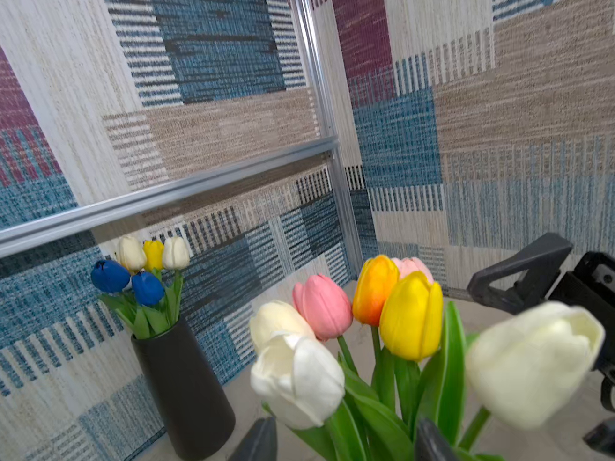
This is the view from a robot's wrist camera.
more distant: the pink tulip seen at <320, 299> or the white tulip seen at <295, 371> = The pink tulip.
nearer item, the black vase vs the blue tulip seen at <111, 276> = The blue tulip.
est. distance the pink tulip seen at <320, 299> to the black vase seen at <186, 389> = 38.1 cm.
